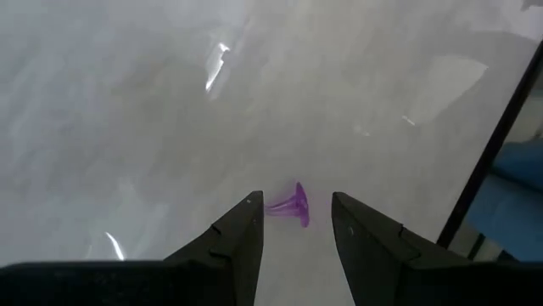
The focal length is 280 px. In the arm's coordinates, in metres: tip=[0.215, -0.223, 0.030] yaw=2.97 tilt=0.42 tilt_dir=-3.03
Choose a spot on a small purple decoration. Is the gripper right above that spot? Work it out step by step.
Small purple decoration: at (293, 207)
Going straight down, the gripper lands at: (267, 179)
Gap right in the image ≈ 0.014 m
Gap up in the image ≈ -0.018 m
Image right, in the arm's axes = (cos(yaw), sin(yaw)) = (cos(2.97), sin(2.97)) = (-0.985, 0.171)
Image up, in the arm's axes = (-sin(yaw), cos(yaw)) = (-0.171, -0.985)
Move = gap right × image right + gap up × image up = 0.014 × (-0.985, 0.171) + (-0.018) × (-0.171, -0.985) = (-0.011, 0.020) m
Target = tip + move = (0.215, -0.223) + (-0.011, 0.020) = (0.204, -0.203) m
Distance to move = √((-0.011)² + 0.020²) = 0.023 m
Lined up (within 0.02 m)? 0.023 ≥ 0.02, so no
